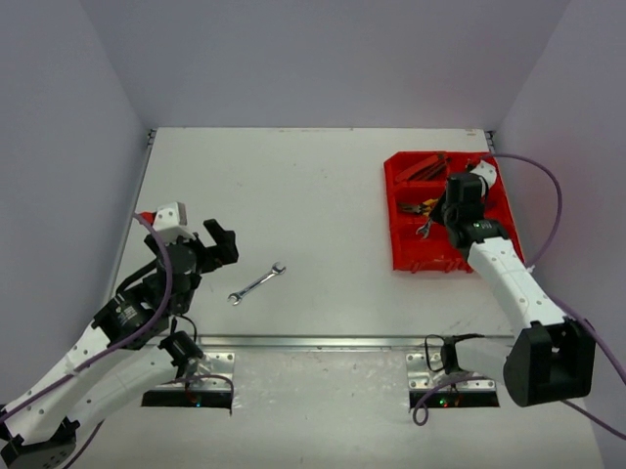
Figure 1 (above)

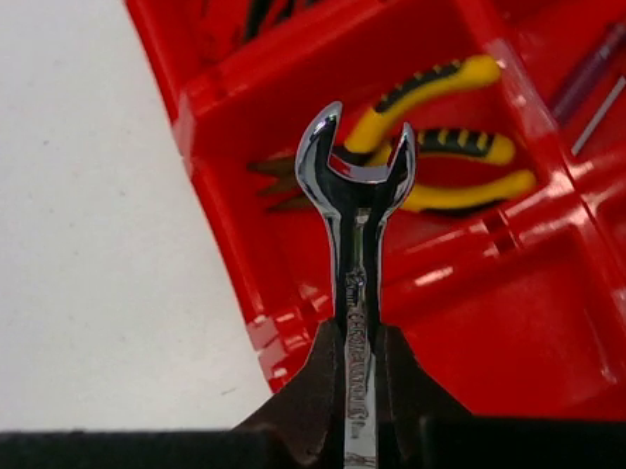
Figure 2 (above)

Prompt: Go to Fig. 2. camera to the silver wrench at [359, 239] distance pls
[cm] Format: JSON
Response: {"answer_cm": 13}

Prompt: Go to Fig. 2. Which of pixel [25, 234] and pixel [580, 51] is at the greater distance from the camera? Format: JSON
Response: {"answer": "pixel [25, 234]"}

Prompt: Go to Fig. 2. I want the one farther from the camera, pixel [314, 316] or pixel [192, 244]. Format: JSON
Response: {"answer": "pixel [192, 244]"}

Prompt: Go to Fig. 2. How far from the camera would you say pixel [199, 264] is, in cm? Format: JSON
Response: {"answer_cm": 35}

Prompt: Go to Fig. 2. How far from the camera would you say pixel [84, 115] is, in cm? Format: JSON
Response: {"answer_cm": 40}

